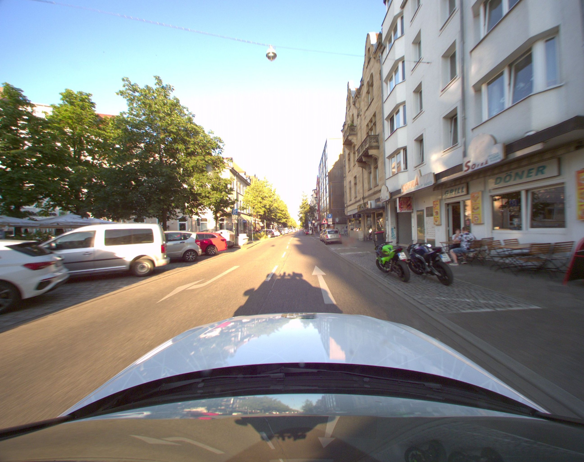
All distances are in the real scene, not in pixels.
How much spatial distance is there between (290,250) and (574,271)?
13274mm

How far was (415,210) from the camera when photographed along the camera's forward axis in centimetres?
1317

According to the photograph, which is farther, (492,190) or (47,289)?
(492,190)

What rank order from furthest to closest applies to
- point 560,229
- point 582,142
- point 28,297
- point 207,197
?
point 207,197 > point 560,229 > point 582,142 > point 28,297

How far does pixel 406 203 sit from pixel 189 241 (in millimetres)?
12455

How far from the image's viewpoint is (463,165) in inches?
298

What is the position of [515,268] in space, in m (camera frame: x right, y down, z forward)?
(6.40, 1.12, 6.37)

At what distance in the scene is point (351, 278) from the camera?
6.95 metres

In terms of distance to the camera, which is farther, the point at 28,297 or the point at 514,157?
the point at 514,157

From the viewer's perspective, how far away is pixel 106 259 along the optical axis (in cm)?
693

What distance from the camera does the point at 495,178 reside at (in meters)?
7.66

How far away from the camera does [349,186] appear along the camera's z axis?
3020cm

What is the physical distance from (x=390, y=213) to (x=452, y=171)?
28.3 feet

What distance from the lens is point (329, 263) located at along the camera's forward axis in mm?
10112

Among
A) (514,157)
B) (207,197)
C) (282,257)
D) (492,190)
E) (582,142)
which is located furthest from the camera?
(207,197)

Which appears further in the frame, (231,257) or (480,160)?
(231,257)

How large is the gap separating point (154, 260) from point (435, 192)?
12916mm

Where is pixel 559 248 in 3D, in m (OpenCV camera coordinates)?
(6.60, 0.47, 5.47)

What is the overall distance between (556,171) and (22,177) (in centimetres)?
2488

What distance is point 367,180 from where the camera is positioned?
2204cm

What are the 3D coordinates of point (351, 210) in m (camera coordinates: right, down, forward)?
(7.35, -2.49, 29.00)

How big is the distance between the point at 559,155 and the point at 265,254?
12775 mm

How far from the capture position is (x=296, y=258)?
12.1 m
